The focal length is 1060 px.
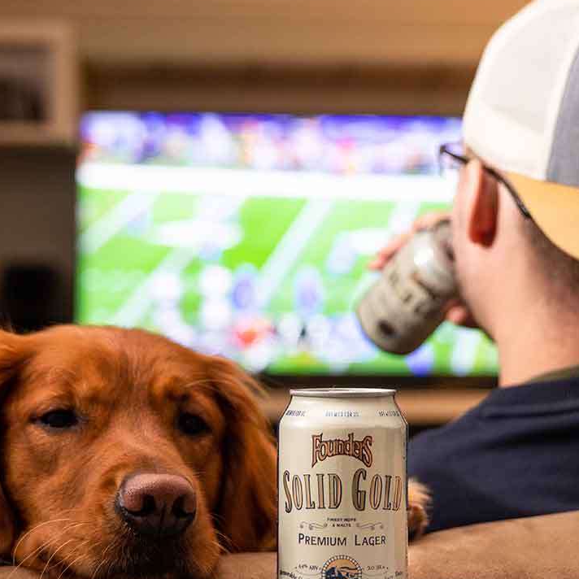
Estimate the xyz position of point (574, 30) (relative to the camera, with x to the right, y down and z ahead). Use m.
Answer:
(0.41, -0.37, 1.51)

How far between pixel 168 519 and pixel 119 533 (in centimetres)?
6

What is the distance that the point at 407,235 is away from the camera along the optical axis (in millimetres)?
1984

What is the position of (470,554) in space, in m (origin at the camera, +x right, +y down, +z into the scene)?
(0.18, 0.26, 1.00)

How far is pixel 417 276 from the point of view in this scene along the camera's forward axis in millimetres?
1864

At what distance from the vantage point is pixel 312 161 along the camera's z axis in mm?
5549

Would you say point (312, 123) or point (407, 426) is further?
point (312, 123)

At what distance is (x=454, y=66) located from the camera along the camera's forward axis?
5.51m

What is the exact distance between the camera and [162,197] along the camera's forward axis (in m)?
5.45

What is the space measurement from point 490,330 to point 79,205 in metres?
3.93

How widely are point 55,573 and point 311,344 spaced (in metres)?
4.38

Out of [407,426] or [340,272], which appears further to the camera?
[340,272]

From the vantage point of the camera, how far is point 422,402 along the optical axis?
202 inches

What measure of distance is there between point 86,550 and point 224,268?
173 inches

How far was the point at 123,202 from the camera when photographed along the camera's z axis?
5.41 metres

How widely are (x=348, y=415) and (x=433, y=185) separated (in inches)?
190

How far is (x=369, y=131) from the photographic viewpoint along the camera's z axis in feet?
18.4

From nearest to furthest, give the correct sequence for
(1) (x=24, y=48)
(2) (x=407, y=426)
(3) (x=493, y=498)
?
(2) (x=407, y=426), (3) (x=493, y=498), (1) (x=24, y=48)

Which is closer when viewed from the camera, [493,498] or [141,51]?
[493,498]

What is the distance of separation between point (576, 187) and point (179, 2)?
174 inches

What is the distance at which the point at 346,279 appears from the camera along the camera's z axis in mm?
5461

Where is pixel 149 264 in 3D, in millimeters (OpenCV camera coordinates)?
(-710, -124, 5404)

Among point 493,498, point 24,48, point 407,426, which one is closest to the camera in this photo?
point 407,426
